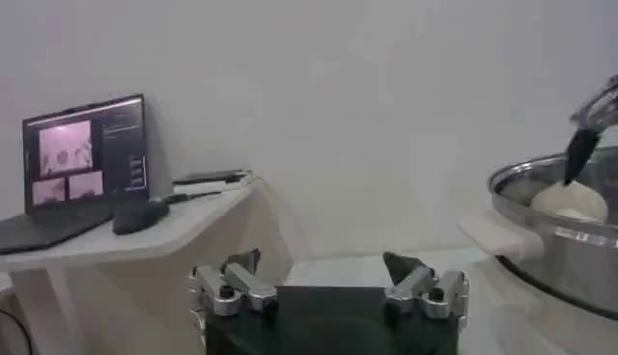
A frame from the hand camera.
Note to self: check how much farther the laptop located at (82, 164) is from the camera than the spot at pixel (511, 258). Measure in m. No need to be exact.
0.45 meters.
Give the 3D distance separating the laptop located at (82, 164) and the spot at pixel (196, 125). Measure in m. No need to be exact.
0.30 meters.
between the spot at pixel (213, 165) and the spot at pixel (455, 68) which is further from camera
The spot at pixel (213, 165).
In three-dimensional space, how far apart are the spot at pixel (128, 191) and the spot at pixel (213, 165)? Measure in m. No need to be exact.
0.20 meters.
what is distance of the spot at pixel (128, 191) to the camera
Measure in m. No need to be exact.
0.74 meters.
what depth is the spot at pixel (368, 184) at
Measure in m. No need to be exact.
0.70 meters.
